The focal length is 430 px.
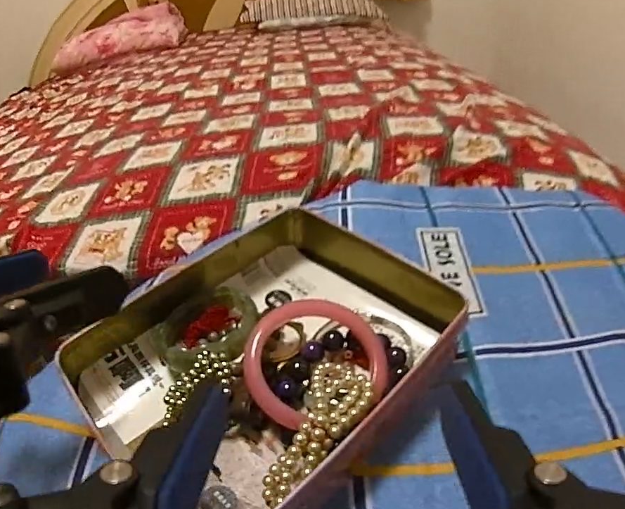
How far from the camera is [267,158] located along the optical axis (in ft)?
1.678

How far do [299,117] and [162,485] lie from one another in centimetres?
61.8

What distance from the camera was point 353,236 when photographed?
11.35 inches

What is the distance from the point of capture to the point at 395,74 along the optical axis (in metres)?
0.889

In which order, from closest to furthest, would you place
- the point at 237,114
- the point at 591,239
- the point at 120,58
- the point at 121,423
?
the point at 121,423, the point at 591,239, the point at 237,114, the point at 120,58

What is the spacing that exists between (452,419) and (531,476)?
3.5 cm

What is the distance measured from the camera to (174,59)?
1.371m

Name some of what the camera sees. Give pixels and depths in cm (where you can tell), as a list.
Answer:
- gold bead chain (193, 384)
- open tin box (397, 285): 28.1 cm
- red patterned quilt (235, 137): 57.7 cm
- pearl strand (316, 433)
- green bangle (235, 308)
- pink bangle (271, 384)

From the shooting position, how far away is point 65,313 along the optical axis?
0.122m

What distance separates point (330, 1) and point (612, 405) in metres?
1.956

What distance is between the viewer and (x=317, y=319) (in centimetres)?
28.4

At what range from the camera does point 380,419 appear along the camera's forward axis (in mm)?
189

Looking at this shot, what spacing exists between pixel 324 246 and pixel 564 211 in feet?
0.775

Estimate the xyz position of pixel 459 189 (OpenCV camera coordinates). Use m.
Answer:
(0.143, -0.065, 0.402)

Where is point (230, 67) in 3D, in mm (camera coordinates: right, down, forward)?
(-225, -508, 1082)

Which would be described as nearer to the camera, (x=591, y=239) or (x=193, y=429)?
(x=193, y=429)

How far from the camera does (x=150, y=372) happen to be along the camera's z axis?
247mm

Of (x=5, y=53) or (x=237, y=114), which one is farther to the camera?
(x=5, y=53)
